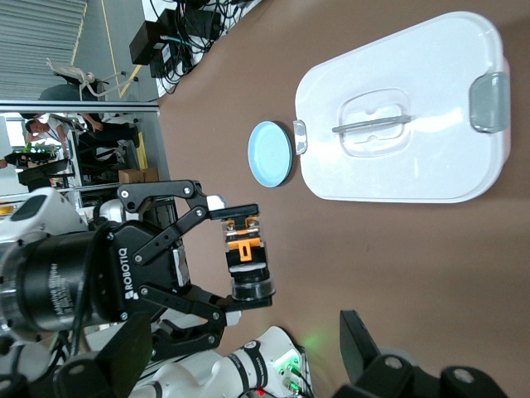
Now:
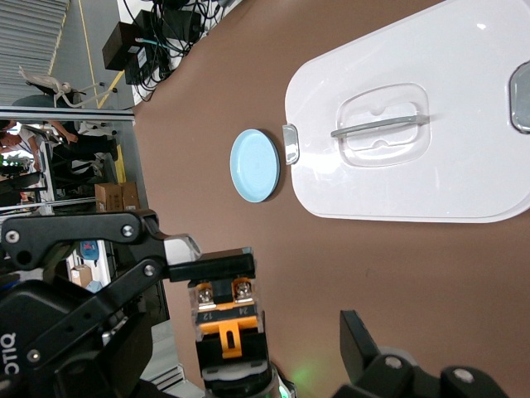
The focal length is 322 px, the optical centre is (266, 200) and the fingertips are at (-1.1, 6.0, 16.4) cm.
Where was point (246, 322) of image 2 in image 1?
[253, 241]
